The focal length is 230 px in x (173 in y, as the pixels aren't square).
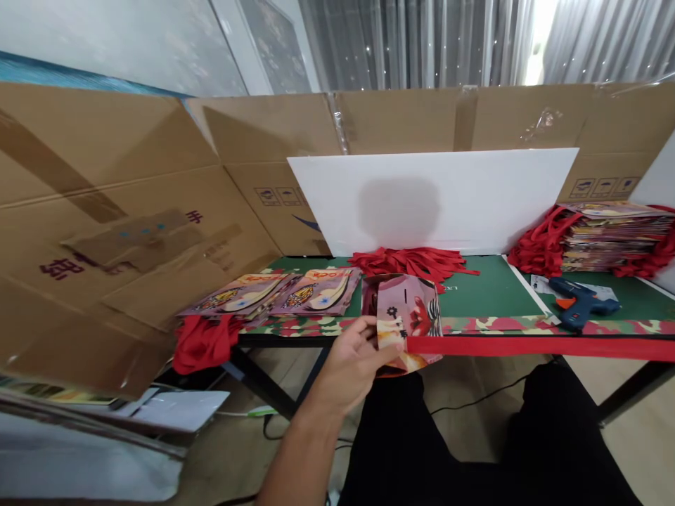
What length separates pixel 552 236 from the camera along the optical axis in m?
0.460

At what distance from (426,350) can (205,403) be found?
3.120ft

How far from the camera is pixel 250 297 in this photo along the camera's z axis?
70.1cm

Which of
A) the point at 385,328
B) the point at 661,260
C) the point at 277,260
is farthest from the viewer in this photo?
the point at 277,260

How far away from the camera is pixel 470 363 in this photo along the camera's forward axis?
36.04 inches

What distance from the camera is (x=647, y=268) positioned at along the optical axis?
367mm

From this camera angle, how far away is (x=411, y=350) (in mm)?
259

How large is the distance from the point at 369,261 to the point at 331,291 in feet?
0.639

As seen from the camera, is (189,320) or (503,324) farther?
(189,320)

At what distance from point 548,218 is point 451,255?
1.103ft

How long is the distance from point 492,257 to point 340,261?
56.8 cm

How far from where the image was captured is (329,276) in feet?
2.432

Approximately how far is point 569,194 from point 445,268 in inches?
18.83

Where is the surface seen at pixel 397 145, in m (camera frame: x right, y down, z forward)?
(0.147, -0.367, 0.561)

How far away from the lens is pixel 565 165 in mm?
424

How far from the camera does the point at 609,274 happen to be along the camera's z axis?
1.497ft

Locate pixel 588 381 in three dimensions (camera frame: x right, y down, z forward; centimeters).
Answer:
(103.8, 75.2, 67.0)

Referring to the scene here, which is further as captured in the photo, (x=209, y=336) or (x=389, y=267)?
(x=389, y=267)

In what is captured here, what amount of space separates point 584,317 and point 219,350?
0.782 meters

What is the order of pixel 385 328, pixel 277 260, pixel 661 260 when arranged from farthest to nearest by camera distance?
pixel 277 260 > pixel 661 260 > pixel 385 328

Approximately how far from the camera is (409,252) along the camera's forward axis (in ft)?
2.445

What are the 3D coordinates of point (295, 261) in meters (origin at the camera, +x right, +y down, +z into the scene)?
(-0.144, 0.043, 0.972)

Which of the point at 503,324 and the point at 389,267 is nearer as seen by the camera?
the point at 503,324
